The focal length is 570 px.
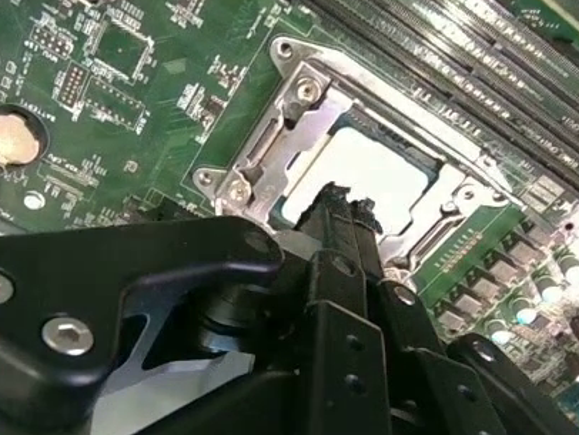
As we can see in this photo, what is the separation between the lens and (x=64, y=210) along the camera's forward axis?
0.225 metres

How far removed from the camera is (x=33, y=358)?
0.064 meters

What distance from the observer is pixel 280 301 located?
11.0cm

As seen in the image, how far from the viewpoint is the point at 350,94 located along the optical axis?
0.620ft

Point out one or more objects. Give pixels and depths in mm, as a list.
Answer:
- cpu [377,174]: 199 mm

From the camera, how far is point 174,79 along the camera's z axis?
195 mm

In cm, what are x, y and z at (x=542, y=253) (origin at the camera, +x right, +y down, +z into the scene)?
(10.0, 1.4, 22.1)

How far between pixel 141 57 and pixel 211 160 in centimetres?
4.2

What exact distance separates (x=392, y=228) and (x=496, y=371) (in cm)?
10.6

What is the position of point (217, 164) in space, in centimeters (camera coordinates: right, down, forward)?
(-2.6, -1.9, 21.1)

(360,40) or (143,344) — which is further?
(360,40)

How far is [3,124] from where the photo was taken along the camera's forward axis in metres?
0.201

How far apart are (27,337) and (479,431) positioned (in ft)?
0.209

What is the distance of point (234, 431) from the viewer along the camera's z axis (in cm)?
7.1

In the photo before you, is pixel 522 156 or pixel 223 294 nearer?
pixel 223 294

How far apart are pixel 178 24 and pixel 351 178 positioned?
76mm

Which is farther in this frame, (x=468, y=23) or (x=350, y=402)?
(x=468, y=23)

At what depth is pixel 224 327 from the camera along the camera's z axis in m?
0.106
